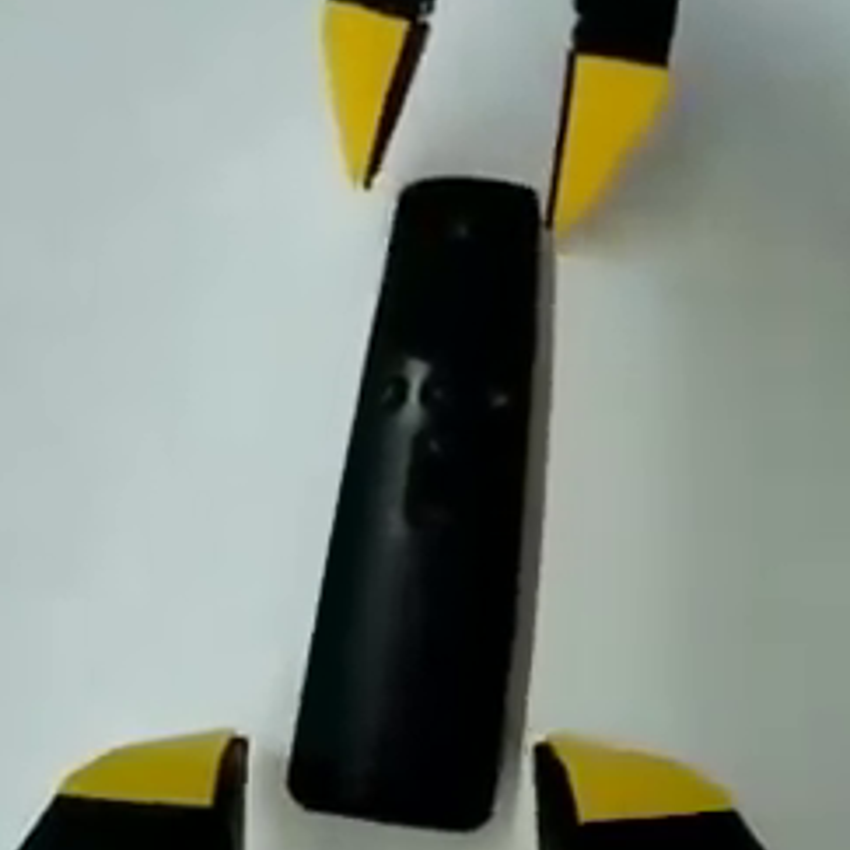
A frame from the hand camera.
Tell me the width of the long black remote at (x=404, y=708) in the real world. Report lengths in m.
about 0.039 m
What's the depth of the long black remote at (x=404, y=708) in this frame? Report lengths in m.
about 0.126 m
